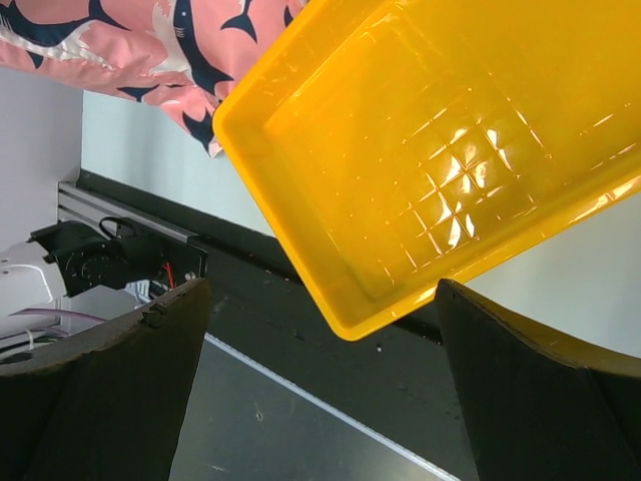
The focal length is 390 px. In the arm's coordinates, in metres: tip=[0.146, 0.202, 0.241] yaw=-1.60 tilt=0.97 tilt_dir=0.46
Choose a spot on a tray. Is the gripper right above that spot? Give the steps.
Tray: at (421, 150)
Where the gripper would land: (471, 246)
Error right in the image ≈ -0.042 m
Error up in the image ≈ 0.084 m
Image right, in the arm's axes = (cos(yaw), sin(yaw)) = (cos(-1.60), sin(-1.60)) = (-0.029, -1.000)
Image up, in the arm's axes = (-sin(yaw), cos(yaw)) = (1.000, -0.029)
Move = error right · image right + error up · image up = -0.042 · (-0.029, -1.000) + 0.084 · (1.000, -0.029) = (0.085, 0.040) m
Target = tip + move = (0.146, 0.202) + (0.085, 0.040) = (0.231, 0.242) m
Distance to move = √(0.085² + 0.040²) = 0.094 m
Lined up (within 0.02 m)? 0.094 ≥ 0.02, so no
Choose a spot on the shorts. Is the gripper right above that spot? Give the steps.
Shorts: at (120, 40)
Where the gripper would land: (471, 246)
Error right in the image ≈ -0.285 m
Error up in the image ≈ 0.193 m
Image right, in the arm's axes = (cos(yaw), sin(yaw)) = (cos(-1.60), sin(-1.60)) = (-0.029, -1.000)
Image up, in the arm's axes = (-sin(yaw), cos(yaw)) = (1.000, -0.029)
Move = error right · image right + error up · image up = -0.285 · (-0.029, -1.000) + 0.193 · (1.000, -0.029) = (0.201, 0.279) m
Target = tip + move = (0.146, 0.202) + (0.201, 0.279) = (0.347, 0.481) m
Distance to move = √(0.201² + 0.279²) = 0.344 m
Lined up (within 0.02 m)? 0.344 ≥ 0.02, so no
